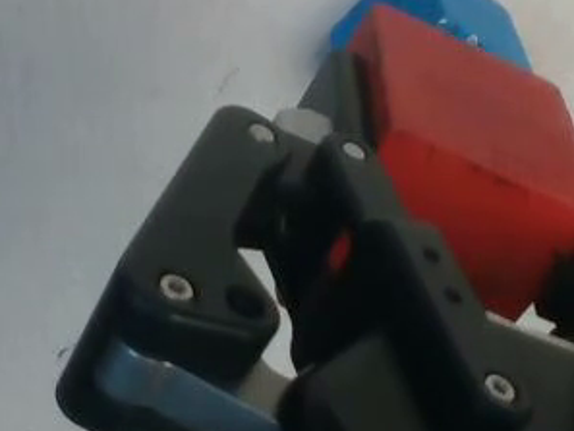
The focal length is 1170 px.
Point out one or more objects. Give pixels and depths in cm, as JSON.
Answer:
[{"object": "blue cube", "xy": [437, 6], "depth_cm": 40.8}, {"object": "red cube", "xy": [478, 180], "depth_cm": 20.9}]

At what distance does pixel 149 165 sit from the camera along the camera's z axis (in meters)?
0.49

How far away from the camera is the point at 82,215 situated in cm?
50.9

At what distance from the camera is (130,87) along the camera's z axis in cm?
46.8

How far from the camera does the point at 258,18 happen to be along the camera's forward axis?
0.45 metres

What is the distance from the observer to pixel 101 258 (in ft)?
1.73

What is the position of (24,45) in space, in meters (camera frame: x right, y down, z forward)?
(-0.098, -0.063, 0.450)

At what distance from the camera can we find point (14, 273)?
527 mm

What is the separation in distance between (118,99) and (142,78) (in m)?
0.01

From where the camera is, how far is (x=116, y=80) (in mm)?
464

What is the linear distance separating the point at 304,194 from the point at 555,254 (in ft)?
0.17

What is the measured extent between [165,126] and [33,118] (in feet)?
0.17

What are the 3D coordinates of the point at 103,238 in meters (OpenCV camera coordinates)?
(-0.081, 0.010, 0.519)

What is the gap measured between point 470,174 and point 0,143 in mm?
309

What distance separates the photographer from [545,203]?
0.21 metres
